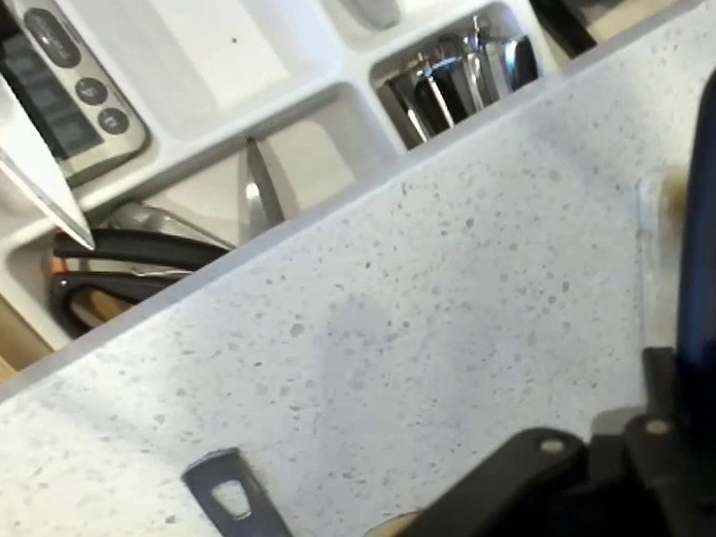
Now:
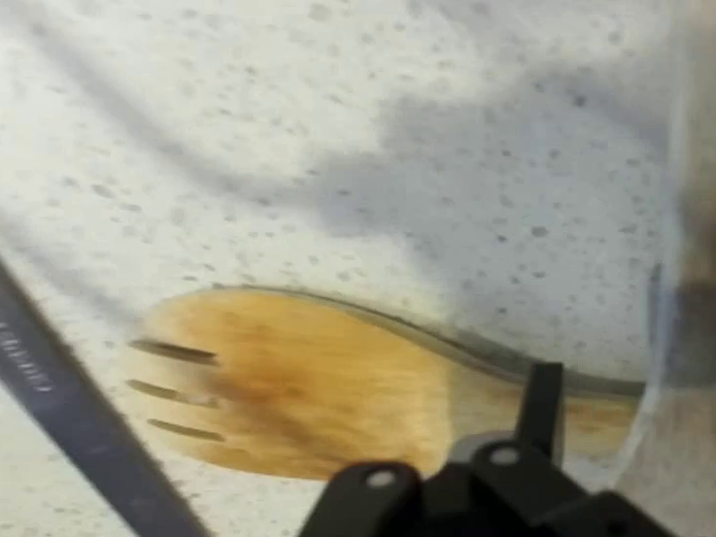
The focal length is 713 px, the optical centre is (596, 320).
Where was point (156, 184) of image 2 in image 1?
[375, 467]
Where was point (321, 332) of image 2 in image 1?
hidden
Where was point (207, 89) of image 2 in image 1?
[409, 414]
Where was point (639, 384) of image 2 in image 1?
hidden
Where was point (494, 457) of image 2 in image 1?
on the gripper
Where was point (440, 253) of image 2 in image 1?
hidden
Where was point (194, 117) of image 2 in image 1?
[400, 429]
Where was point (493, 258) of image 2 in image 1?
hidden
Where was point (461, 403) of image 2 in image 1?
out of view
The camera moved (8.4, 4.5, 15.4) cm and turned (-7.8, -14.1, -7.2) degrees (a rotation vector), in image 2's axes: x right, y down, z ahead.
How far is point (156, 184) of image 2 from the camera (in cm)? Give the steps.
In image 1: (375, 467)
Lens distortion: small
Without the rotation = (375, 467) rotated by (7.8, 14.1, 7.2) degrees = (549, 347)
Parallax in x = 549 - 156 = 393 px
Pixels from centre = 549 - 596 = -47 px
Depth = (focal length · move right - pixels from centre · move ahead) / parallax = (713 · 8.4 - (-47) · 15.4) / 393 = (5989.2 - (-723.8)) / 393 = 6713 / 393 = 17.1 cm
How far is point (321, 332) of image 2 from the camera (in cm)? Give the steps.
In image 1: hidden, so can't triangulate
Depth ≈ 19.0 cm
